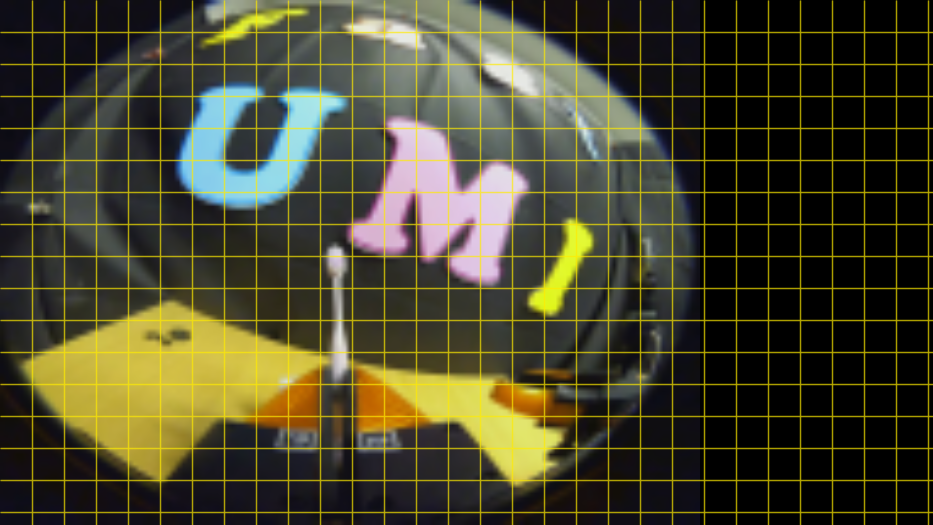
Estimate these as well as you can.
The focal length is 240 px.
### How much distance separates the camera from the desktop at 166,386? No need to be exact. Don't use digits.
twenty-four centimetres

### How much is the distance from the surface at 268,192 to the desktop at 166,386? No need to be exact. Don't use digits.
forty-three centimetres

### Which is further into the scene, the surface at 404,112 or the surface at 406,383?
the surface at 406,383

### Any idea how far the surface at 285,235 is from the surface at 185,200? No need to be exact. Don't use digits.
twenty-four centimetres

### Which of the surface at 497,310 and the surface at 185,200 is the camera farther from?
the surface at 497,310

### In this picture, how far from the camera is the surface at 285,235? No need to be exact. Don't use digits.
forty-two centimetres

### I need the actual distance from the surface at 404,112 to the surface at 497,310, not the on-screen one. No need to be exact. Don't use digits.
fifty-four centimetres

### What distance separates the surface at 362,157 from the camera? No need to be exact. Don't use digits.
thirty-eight centimetres

